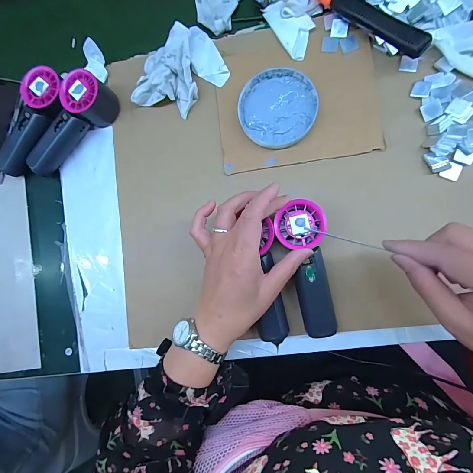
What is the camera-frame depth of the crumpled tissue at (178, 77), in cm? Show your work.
Edge pixels: (200, 28), (139, 105)
Physical size parallel to the image plane: about 13.3 cm
Apparent size = sqrt((200 - 139)^2 + (105 - 28)^2) = 98 px
Focal length: about 290 px
Depth = focal length * physical size / apparent size = 290 * 13.3 / 98 = 39.4 cm
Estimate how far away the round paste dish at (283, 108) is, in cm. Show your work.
Edge pixels: (237, 106), (319, 106)
Physical size parallel to the image plane: about 10.7 cm
Apparent size = 319 - 237 = 82 px
Depth = focal length * physical size / apparent size = 290 * 10.7 / 82 = 37.8 cm
